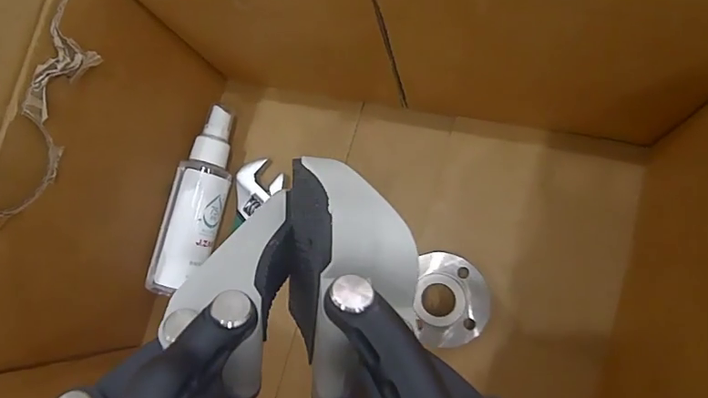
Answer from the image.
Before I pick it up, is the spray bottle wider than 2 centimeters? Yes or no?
yes
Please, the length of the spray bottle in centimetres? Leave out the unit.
13.3
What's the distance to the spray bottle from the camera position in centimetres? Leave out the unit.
29.0
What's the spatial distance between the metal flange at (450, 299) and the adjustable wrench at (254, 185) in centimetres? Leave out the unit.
14.7
